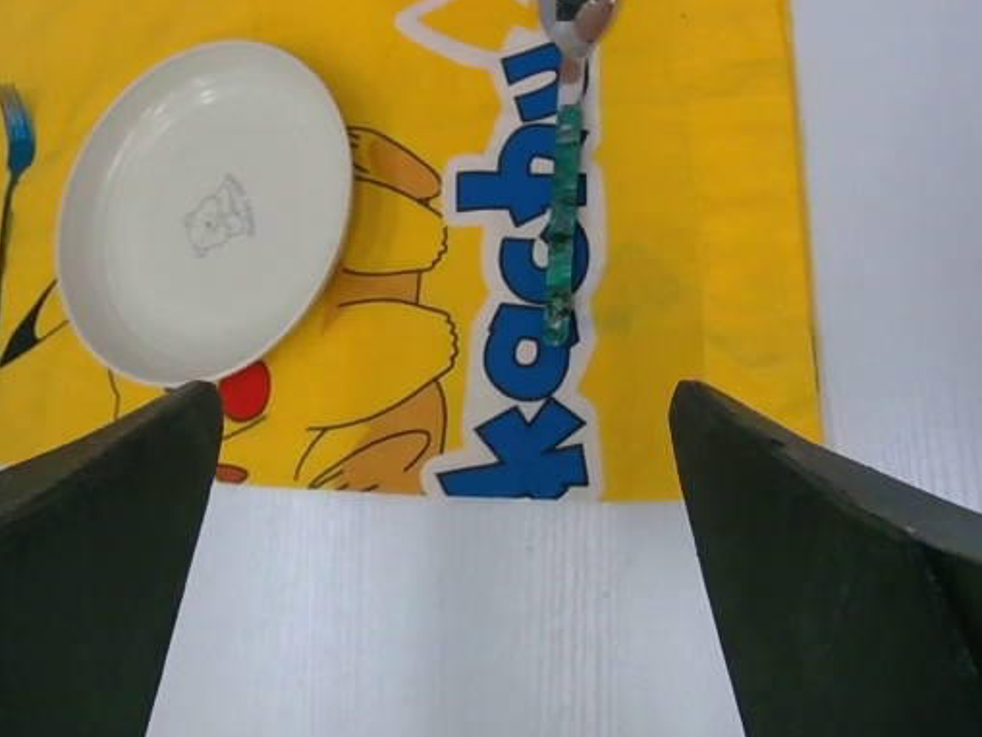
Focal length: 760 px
> Which way should the camera pan to bring the white plate at (x=207, y=193) to the centre of the view, left or right?
left
> Pulling the white plate at (x=207, y=193) to centre it in the picture: is the leading edge its left or right side?
right
